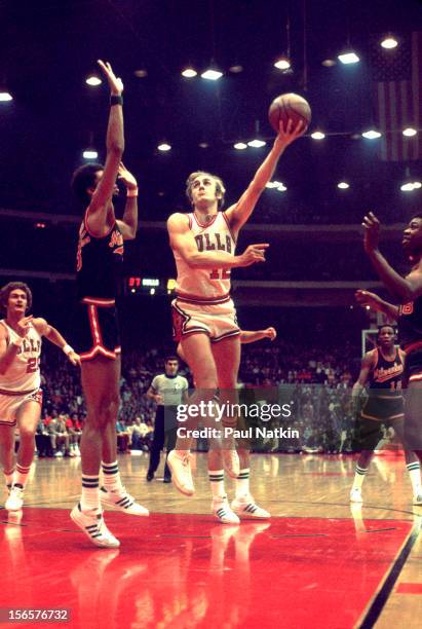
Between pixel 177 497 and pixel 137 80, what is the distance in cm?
1092

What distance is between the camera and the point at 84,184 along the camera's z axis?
5074 millimetres

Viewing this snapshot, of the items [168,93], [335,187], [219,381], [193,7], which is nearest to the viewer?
[219,381]

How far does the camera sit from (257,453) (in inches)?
787

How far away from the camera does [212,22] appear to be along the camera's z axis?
13102mm

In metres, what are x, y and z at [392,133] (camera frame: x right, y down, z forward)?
(3.70, -3.68, 15.67)

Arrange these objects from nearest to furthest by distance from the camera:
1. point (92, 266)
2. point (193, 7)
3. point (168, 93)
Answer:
point (92, 266)
point (193, 7)
point (168, 93)

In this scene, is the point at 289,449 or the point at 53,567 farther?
the point at 289,449

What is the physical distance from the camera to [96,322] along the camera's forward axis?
4824 mm

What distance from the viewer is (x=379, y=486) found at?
10.1 metres

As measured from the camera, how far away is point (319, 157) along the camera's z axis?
925 inches

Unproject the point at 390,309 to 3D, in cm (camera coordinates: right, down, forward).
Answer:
(124, -3, 531)

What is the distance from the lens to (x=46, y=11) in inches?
490

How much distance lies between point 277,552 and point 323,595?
119 cm

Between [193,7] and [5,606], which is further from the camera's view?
[193,7]

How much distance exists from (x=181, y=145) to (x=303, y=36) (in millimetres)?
8331

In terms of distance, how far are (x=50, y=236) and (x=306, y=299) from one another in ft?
37.3

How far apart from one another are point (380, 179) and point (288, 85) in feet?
42.2

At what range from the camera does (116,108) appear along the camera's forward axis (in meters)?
4.75

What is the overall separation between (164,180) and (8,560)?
78.8 ft

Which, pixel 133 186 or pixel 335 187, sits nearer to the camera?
pixel 133 186

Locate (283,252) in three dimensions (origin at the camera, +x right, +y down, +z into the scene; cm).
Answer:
(327, -279, 3459)

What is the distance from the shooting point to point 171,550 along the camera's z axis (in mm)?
4566
